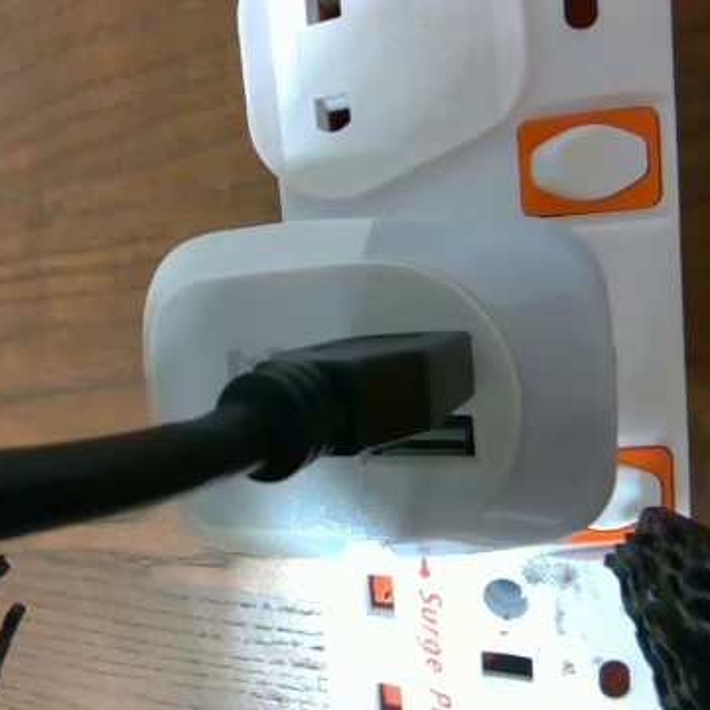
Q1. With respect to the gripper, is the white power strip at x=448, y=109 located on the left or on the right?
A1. right

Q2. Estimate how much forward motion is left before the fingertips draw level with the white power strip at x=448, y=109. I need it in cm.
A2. 3.6

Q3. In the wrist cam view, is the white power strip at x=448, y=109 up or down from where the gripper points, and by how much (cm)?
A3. 6.4 up

